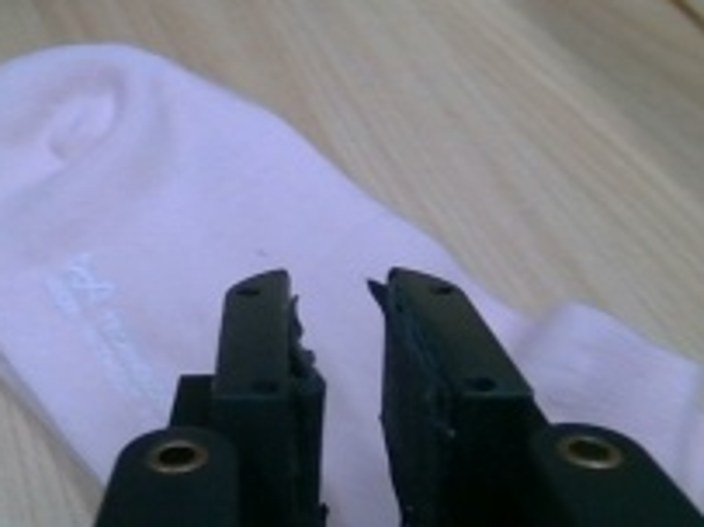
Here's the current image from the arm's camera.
**In this image, is the point at (x=639, y=171) over 0.09 meters away from the camera? True or false?**
true

**please estimate depth for the sock at pixel (x=116, y=213)
(in metres) Tell me briefly.**
That's 0.162 meters.

**Checking: how far is the sock at pixel (x=116, y=213) from the point at (x=632, y=116) (metres)? Tell me briefly.**
0.127 meters

**Say the depth of the point at (x=133, y=240). (in metres) Tell me briefly.**
Estimated at 0.158 meters.

**The point at (x=369, y=272) — depth (metres)? Tell me briefly.**
0.159 meters, roughly.

